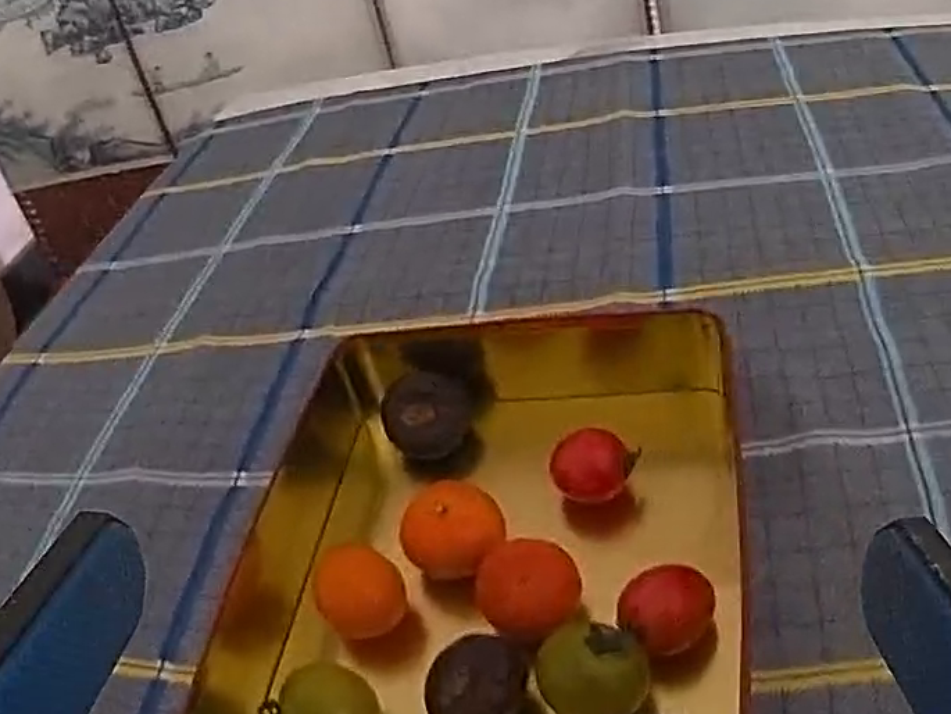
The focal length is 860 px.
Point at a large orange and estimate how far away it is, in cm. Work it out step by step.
Location: (453, 522)
Endpoints: (417, 565), (484, 491)
Apparent size = √((484 - 417)² + (565 - 491)²) = 100 px
True size ≈ 3.9 cm
Distance from the camera = focal length · true size / apparent size = 860 · 3.9 / 100 = 33.5 cm
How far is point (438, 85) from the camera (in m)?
0.753
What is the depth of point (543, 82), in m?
0.704
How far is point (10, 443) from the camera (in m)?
0.456
